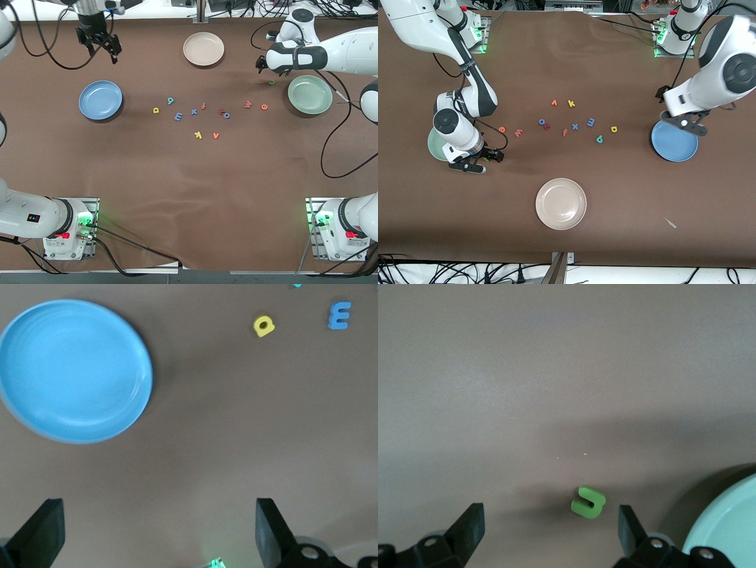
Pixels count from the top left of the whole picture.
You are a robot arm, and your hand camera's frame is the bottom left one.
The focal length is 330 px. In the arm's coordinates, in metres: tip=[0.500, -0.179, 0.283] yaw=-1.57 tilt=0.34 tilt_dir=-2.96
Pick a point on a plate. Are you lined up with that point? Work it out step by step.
Plate: at (72, 371)
Where the gripper would land: (158, 338)
Offset right in the picture ≈ -0.115 m
Offset up in the picture ≈ -0.036 m
Picture right, in the arm's axes = (cos(yaw), sin(yaw)) = (cos(-1.57), sin(-1.57)) = (0.001, -1.000)
Picture up, in the arm's axes = (-sin(yaw), cos(yaw)) = (1.000, 0.001)
Move = offset right · picture right + offset up · picture up = -0.115 · (0.001, -1.000) + (-0.036) · (1.000, 0.001) = (-0.036, 0.115) m
New position = tip + move = (0.500, -0.179) + (-0.036, 0.115) = (0.464, -0.064) m
Distance to move = √((-0.036)² + 0.115²) = 0.121 m
Lined up (within 0.02 m)? 0.121 ≥ 0.02, so no
